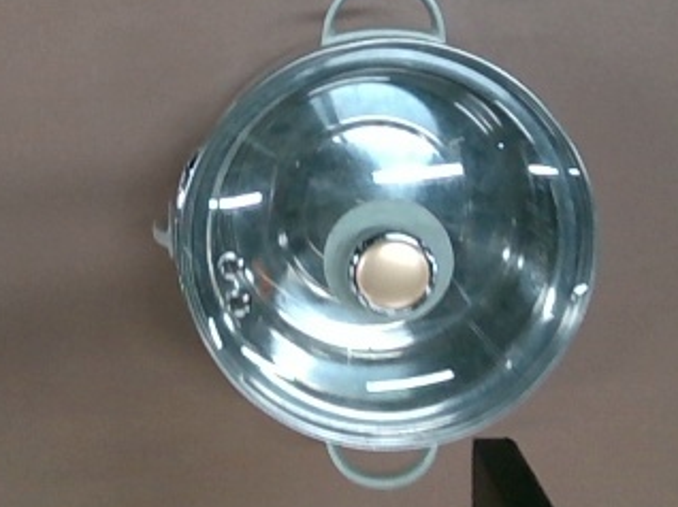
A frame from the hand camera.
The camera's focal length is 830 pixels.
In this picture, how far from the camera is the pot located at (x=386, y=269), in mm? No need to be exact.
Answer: 423
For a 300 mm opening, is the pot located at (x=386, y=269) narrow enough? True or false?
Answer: True.
